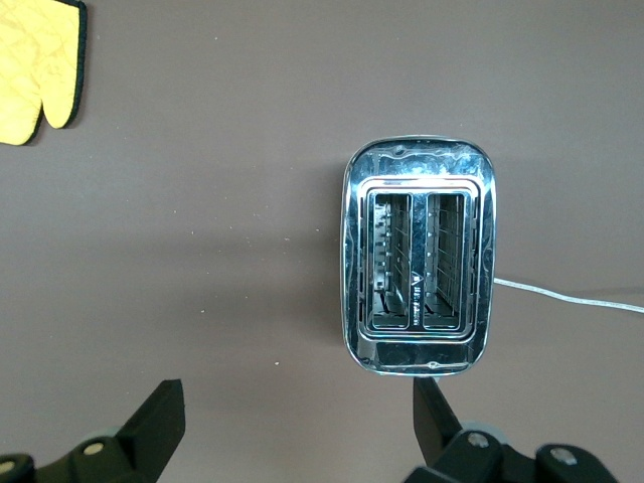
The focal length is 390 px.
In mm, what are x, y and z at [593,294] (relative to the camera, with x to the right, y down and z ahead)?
(391, 74, 561)

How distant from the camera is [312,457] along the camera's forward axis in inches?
24.37

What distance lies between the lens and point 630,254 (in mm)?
550

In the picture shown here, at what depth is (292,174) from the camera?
1.865ft

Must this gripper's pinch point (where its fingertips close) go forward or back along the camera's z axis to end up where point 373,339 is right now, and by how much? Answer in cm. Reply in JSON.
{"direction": "forward", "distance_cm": 24.2}

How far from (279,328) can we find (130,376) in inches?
10.11

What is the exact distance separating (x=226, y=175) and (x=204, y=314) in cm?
21.5

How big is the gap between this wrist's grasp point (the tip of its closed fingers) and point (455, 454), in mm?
79

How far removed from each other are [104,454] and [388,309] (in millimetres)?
385

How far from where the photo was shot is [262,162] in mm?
569

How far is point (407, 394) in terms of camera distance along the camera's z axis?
0.60 meters

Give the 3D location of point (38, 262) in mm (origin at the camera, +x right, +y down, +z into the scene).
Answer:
(-451, 30, 608)

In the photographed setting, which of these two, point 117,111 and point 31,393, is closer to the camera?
point 117,111

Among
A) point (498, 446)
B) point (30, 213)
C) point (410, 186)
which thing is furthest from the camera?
point (30, 213)

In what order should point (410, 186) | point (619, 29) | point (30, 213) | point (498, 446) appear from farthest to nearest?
1. point (30, 213)
2. point (619, 29)
3. point (410, 186)
4. point (498, 446)

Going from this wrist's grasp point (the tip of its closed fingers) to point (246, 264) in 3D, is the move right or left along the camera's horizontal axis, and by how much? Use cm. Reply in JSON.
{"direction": "left", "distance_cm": 10.7}

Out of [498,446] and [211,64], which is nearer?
[498,446]

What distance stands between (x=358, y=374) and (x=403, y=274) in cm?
24.9

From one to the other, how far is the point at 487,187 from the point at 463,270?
0.279ft

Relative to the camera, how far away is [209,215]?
0.58 meters

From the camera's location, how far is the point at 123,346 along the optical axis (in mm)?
614

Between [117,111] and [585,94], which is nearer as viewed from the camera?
[585,94]

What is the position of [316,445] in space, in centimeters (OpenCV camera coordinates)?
(-1.3, 32.2, 61.6)

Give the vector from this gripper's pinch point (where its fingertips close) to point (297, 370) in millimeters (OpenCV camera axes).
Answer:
(-31, 139, 440)

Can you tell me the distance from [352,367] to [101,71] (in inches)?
22.86

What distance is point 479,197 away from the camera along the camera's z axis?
382 mm

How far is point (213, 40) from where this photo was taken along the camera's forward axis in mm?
553
